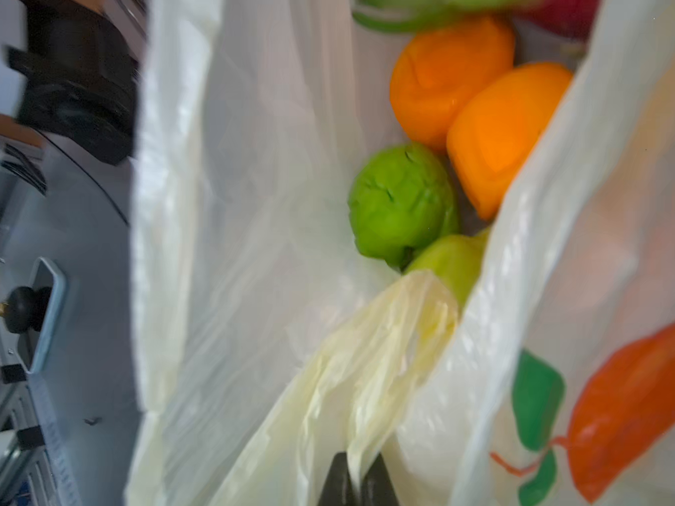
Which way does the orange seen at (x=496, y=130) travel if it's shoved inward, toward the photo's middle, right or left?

Left

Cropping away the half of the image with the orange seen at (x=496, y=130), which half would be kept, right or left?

Left

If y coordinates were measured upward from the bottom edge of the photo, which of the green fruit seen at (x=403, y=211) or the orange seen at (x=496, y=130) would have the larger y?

The orange

